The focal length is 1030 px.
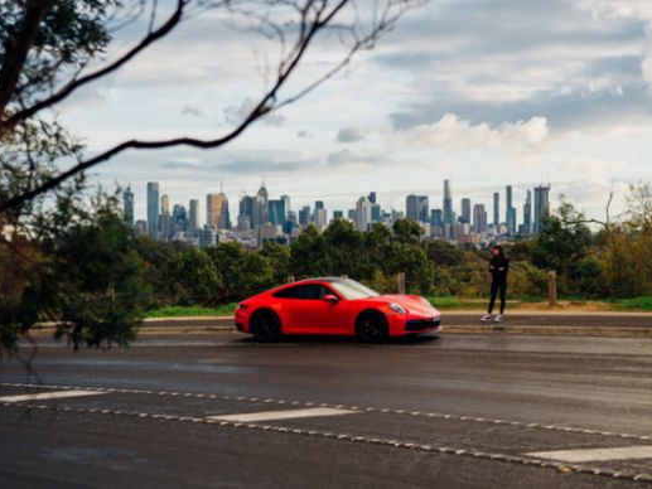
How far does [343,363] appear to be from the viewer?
1770 centimetres

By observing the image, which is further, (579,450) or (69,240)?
(579,450)

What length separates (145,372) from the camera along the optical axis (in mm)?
17939

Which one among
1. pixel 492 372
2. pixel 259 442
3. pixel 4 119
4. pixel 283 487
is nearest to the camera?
pixel 4 119

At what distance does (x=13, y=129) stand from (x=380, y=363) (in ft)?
41.9

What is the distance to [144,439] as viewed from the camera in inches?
456

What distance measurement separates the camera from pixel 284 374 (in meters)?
16.6

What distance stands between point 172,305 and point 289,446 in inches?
1249

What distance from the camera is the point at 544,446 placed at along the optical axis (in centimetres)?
1021

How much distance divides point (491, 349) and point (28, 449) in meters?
10.1

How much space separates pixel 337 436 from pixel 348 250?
6212cm

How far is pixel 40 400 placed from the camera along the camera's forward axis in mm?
15080

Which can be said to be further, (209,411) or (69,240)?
(209,411)

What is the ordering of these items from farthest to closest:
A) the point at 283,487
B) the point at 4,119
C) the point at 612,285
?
the point at 612,285 → the point at 283,487 → the point at 4,119

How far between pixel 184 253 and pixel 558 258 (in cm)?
4128

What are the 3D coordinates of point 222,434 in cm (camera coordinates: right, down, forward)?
(-117, 214, 1166)

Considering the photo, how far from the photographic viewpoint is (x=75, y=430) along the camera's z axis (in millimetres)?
12317

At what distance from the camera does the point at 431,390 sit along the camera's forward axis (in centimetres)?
1427

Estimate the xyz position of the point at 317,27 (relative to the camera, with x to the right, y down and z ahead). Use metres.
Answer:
(-0.04, -0.98, 4.65)

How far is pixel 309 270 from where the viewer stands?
75613 mm

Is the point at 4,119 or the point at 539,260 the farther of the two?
the point at 539,260

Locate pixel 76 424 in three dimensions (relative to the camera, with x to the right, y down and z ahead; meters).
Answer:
(-3.08, 2.22, 12.78)

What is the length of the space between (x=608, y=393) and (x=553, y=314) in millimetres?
12358
